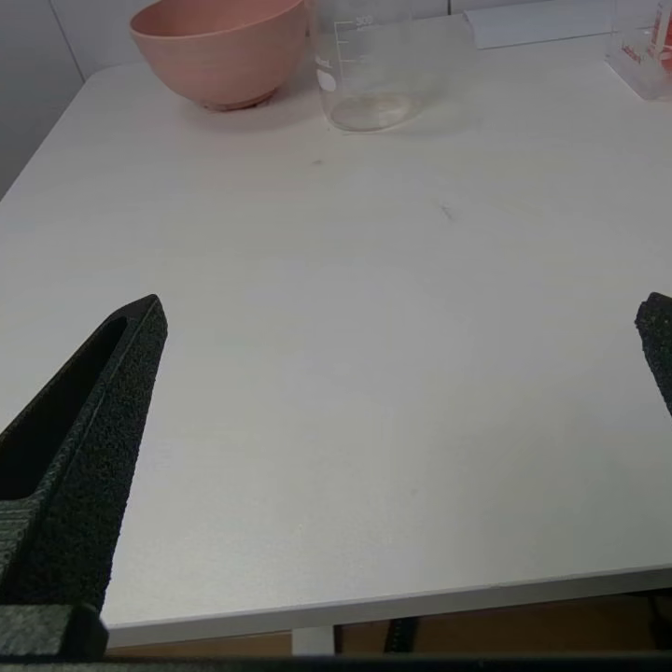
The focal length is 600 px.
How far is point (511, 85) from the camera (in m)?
0.47
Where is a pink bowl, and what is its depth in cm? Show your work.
Location: (220, 45)
Edge pixels: (143, 55), (302, 55)
Size in pixels = 302 - 143 = 159 px
Real size ≈ 12.6 cm
Depth = focal length × real size / size in pixels = 600 × 12.6 / 159 = 47.5 cm
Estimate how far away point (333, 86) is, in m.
0.47
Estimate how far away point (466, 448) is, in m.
0.25
